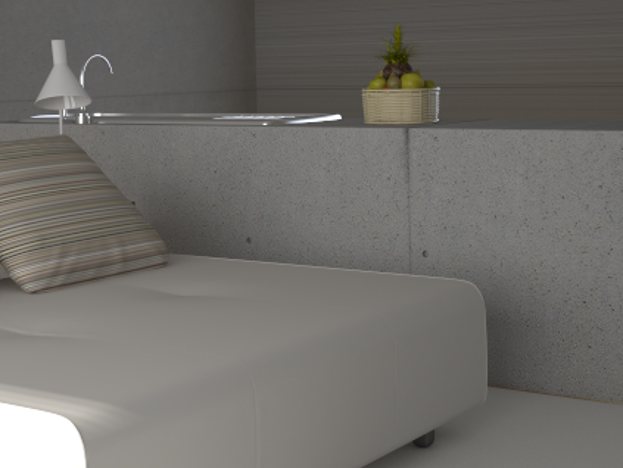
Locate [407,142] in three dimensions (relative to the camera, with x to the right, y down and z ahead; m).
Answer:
(0.39, -0.38, 5.43)

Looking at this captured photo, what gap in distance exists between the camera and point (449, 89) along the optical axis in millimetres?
9771

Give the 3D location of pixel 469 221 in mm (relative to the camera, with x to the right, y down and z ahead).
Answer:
(621, -57, 5343)

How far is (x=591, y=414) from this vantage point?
497 centimetres

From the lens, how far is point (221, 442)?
3314 mm

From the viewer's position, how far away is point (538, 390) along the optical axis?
5.29m

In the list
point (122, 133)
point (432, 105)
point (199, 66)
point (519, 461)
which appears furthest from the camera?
point (199, 66)

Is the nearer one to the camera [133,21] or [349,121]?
[349,121]

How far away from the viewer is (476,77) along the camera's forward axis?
965 centimetres

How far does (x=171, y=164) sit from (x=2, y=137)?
3.61 ft

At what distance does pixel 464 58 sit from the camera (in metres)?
9.68

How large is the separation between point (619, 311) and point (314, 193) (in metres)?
1.35

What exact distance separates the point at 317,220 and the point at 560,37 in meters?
4.19

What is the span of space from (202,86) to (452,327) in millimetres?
5859

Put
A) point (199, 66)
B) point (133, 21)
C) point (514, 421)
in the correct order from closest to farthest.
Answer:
point (514, 421), point (133, 21), point (199, 66)

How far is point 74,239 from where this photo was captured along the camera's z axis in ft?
15.1

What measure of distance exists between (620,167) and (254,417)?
7.07ft

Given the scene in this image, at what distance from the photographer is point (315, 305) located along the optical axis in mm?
4217

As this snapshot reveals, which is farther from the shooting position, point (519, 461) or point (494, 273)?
point (494, 273)

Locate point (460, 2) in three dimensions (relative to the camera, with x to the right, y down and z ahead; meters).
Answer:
(1.09, -1.70, 9.64)

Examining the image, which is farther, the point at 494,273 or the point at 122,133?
the point at 122,133

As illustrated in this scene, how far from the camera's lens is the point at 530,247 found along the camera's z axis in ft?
17.1

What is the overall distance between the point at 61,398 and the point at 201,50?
7.12m
